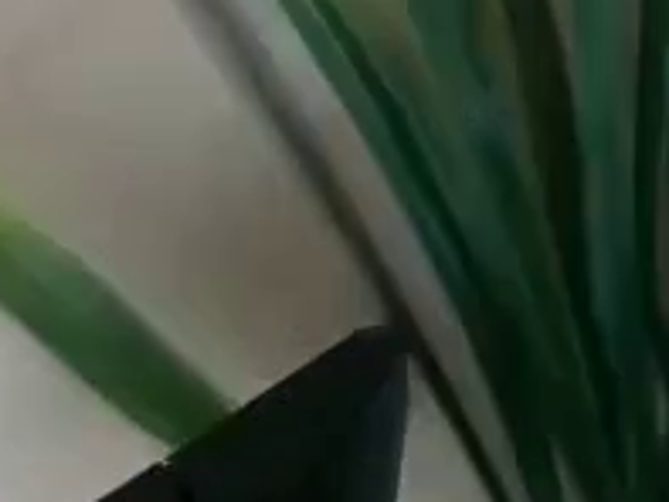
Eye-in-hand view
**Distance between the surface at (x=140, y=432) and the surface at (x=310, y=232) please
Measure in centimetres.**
Approximately 3.0 centimetres

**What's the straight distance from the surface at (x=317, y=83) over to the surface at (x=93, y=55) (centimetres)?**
Approximately 2.4 centimetres

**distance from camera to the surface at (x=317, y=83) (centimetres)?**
Approximately 11.5 centimetres

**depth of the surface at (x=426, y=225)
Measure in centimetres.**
Approximately 11.6 centimetres

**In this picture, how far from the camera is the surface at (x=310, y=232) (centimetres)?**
Approximately 11.9 centimetres

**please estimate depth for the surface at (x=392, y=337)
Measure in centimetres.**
Approximately 10.9 centimetres

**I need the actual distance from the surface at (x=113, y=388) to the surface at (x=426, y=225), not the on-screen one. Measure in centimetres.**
Approximately 3.9 centimetres

